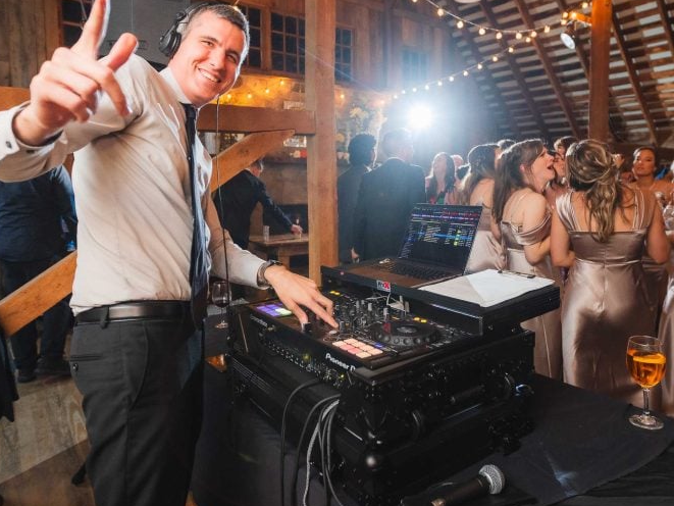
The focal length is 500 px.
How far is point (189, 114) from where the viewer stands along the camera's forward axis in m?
1.39

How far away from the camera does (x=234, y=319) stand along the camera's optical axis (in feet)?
4.77

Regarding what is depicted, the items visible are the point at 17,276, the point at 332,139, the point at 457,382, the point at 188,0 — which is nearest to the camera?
the point at 457,382

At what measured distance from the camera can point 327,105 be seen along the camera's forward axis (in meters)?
2.62

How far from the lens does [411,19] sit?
1000 cm

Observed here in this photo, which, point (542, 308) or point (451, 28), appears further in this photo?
point (451, 28)

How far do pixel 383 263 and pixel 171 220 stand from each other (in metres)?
0.69

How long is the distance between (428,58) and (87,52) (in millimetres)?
10713

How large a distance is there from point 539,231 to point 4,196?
11.6ft

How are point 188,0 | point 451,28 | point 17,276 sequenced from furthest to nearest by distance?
point 451,28, point 17,276, point 188,0

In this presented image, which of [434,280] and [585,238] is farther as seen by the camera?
[585,238]

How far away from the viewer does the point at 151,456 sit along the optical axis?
124cm

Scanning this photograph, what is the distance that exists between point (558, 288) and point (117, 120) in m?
1.10

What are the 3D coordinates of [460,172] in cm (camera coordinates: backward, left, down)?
(-514, -130, -84)

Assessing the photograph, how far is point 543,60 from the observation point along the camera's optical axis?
954 cm

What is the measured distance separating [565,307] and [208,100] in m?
2.16

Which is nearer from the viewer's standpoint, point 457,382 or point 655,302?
point 457,382

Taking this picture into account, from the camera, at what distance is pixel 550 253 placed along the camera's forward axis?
2675 mm

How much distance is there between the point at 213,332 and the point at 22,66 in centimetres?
601

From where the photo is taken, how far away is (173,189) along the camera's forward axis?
1251 mm

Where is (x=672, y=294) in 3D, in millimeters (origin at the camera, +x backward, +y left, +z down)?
(-2689, -1878, 232)

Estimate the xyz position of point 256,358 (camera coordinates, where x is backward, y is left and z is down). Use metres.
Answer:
(-1.40, 0.21, 0.28)

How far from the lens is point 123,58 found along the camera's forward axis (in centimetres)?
84
